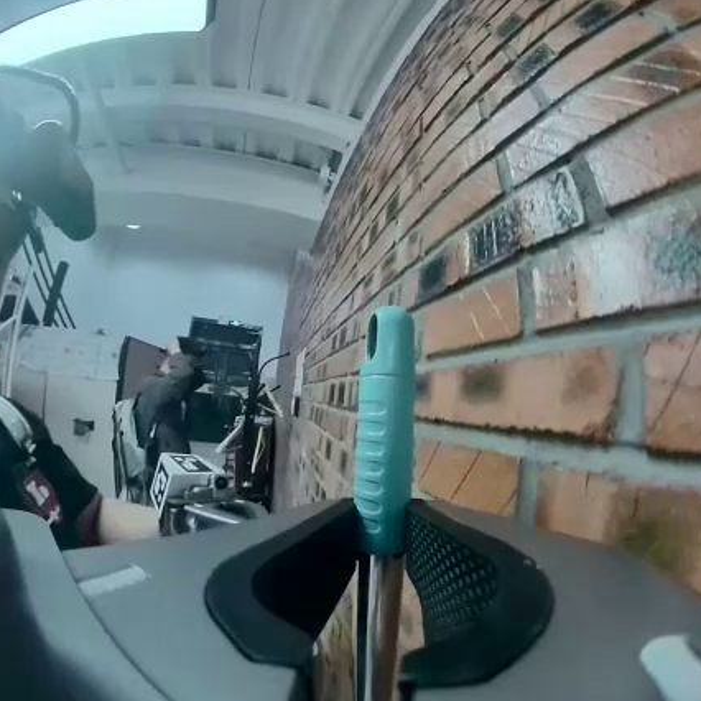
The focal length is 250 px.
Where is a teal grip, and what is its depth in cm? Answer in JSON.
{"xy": [384, 418], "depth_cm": 10.5}
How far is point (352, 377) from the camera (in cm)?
44.1
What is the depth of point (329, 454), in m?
0.531
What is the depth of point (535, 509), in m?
0.121
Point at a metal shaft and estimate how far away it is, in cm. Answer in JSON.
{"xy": [380, 576], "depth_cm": 10.0}
